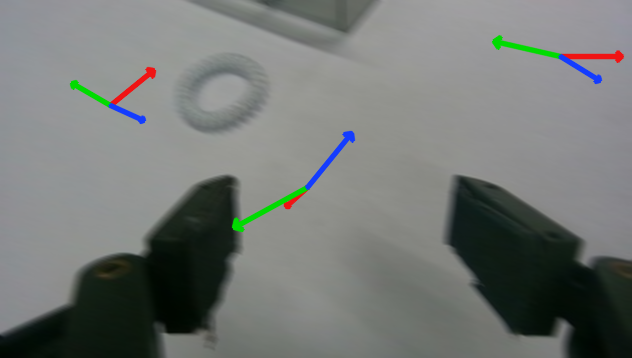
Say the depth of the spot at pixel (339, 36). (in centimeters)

approximately 20.3 cm

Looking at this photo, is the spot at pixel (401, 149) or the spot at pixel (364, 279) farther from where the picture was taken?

the spot at pixel (401, 149)

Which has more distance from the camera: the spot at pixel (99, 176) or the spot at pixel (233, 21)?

the spot at pixel (233, 21)

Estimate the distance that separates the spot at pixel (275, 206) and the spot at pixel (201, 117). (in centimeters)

approximately 6.8 cm

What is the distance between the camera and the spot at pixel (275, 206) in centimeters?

approximately 15.6 cm

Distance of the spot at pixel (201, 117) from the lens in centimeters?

approximately 17.9 cm

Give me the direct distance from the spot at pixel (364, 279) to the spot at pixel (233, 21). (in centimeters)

approximately 19.0 cm

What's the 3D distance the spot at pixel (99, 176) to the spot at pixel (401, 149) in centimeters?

approximately 16.2 cm

